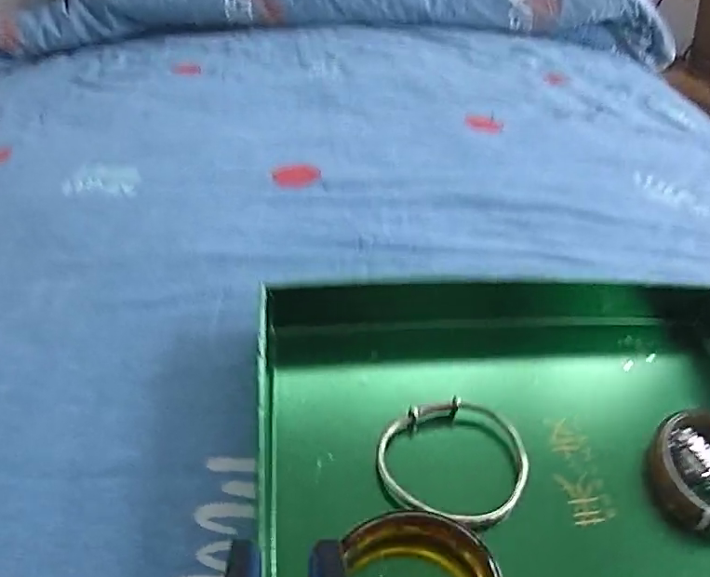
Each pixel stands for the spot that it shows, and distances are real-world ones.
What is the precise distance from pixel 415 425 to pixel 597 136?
1.705 ft

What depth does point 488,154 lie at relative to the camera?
0.552 meters

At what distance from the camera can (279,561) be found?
21.3cm

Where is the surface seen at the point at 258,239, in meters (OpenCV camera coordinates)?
(-0.068, -0.036, 0.403)

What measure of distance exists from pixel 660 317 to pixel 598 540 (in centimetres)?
18.0

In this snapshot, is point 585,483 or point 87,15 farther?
point 87,15

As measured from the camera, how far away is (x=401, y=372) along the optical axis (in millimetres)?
302

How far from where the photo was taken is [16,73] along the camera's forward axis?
916 mm

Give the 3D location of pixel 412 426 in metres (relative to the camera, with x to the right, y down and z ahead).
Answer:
(0.029, 0.066, 0.273)

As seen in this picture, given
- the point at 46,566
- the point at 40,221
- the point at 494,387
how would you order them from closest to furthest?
the point at 46,566 < the point at 494,387 < the point at 40,221

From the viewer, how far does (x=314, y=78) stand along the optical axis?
2.400 ft

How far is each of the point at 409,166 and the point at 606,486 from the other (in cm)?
34.1

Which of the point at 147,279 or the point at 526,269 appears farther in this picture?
the point at 526,269

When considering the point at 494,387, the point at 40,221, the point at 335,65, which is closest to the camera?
the point at 494,387

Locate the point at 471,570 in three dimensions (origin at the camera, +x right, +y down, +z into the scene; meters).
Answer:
(0.050, 0.110, 0.206)

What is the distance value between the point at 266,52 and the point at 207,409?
72.6cm

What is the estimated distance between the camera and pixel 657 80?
3.263 ft

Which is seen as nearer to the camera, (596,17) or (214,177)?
(214,177)

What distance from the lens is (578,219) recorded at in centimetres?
46.1

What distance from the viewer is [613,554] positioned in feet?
0.720

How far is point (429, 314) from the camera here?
328 millimetres

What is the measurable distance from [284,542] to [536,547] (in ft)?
0.364

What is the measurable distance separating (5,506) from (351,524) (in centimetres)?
16.9
